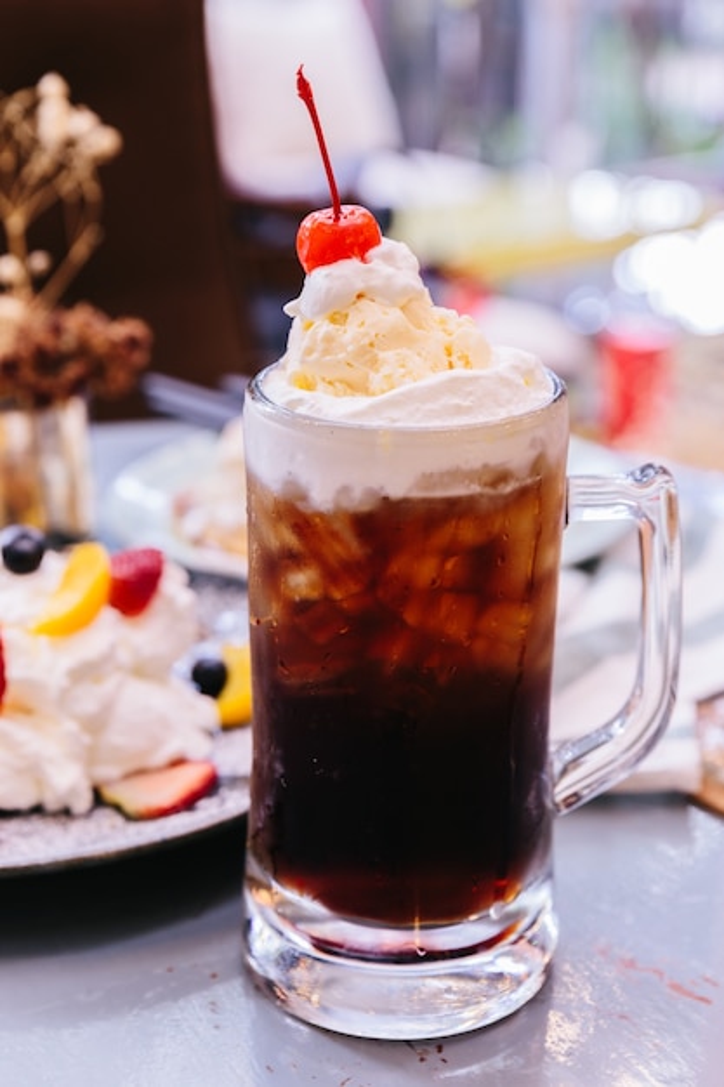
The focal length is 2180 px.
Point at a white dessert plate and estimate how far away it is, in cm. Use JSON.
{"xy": [200, 457], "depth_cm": 92.1}
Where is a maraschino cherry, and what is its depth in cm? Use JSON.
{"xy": [335, 219], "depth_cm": 54.4}
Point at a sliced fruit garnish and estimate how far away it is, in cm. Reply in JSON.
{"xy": [160, 789], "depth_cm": 61.7}
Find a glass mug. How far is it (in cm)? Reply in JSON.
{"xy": [421, 705], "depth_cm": 53.7}
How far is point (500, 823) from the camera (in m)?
0.555
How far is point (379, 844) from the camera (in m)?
0.546
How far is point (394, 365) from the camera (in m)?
0.534
